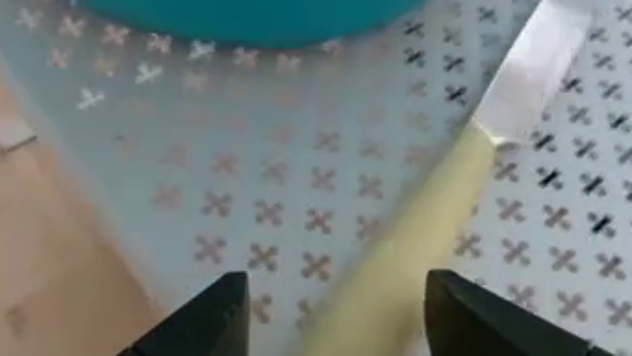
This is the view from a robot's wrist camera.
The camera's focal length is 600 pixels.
The camera is separated from the spot at x=138, y=306 by 247 millimetres.
The range from the camera to the spot at x=445, y=273 is 105 millimetres.
From where the picture was taken, the spot at x=89, y=258 is about 255 millimetres away.
Seen from the camera, the spot at x=391, y=275 lies at a depth of 125 millimetres.
The spot at x=45, y=219 sits 261 millimetres from the camera.
Seen from the camera, the spot at x=138, y=188 lies at a depth of 126 millimetres.
